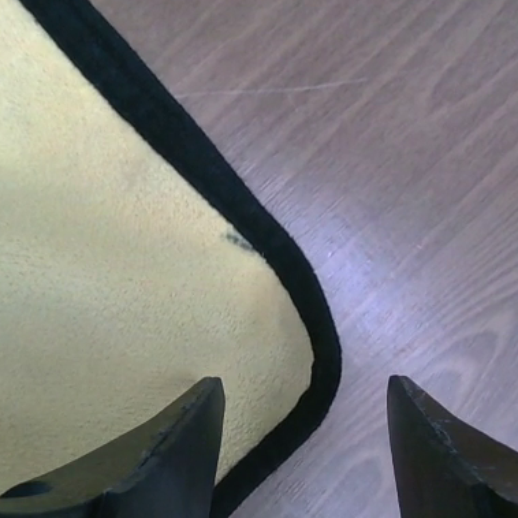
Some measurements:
What lateral correction lines the TCP up with the black hem seen at <84, 36>? In meters, please. Use signs: + is right.
Answer: -0.062
Along the gripper's axis, how far is the black hem seen at <84, 36> ahead of the jaws? In meters, please.
Answer: 0.077
